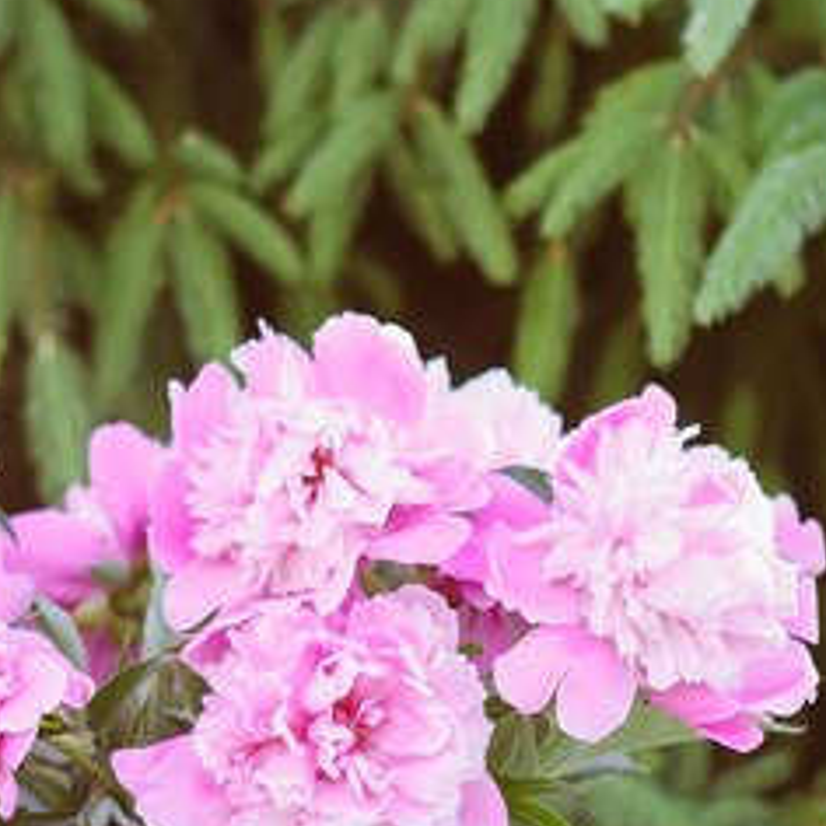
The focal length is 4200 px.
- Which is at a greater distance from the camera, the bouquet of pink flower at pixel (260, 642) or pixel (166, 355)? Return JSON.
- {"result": "pixel (166, 355)"}
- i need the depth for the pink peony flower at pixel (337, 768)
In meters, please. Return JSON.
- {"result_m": 1.46}
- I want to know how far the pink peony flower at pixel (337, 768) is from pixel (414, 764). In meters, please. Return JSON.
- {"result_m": 0.03}
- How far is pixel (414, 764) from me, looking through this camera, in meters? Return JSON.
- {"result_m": 1.47}
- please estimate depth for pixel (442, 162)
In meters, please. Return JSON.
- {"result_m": 2.19}
